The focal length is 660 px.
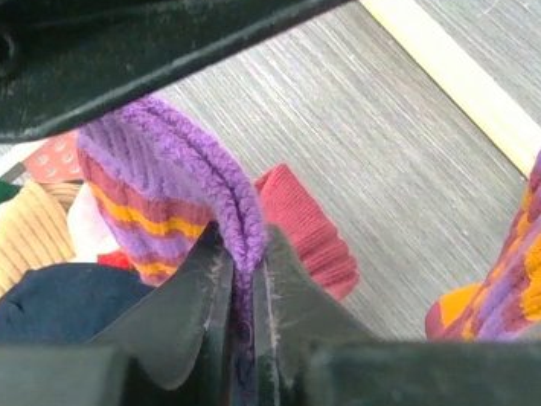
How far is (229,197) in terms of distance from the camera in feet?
0.40

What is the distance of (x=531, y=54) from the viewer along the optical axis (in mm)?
541

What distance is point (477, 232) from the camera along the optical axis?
0.48 m

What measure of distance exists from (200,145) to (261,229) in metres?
0.02

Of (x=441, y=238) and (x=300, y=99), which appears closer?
(x=441, y=238)

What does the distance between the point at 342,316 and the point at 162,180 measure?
0.07 m

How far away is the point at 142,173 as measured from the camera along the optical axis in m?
0.15

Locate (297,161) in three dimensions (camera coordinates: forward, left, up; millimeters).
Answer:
(507, -21, 33)

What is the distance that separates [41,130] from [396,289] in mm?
406

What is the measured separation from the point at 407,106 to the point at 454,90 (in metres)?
0.04

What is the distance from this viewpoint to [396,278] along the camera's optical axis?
469 mm

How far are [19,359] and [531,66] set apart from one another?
22.19 inches

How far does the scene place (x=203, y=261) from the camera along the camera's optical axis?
117mm

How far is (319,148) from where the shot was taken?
512mm

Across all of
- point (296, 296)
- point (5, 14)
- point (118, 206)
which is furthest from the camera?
point (118, 206)

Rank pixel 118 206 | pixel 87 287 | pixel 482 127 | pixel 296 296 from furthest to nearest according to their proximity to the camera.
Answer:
pixel 482 127 → pixel 87 287 → pixel 118 206 → pixel 296 296

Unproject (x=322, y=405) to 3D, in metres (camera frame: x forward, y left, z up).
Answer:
(0.035, -0.003, -0.010)

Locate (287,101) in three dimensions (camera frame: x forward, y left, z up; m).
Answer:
(0.530, -0.013, 0.082)

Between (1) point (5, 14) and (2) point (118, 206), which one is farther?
(2) point (118, 206)

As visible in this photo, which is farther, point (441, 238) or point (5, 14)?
point (441, 238)

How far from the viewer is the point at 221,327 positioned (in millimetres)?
90

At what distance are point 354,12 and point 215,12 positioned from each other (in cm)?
51.2

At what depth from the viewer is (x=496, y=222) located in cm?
48.2
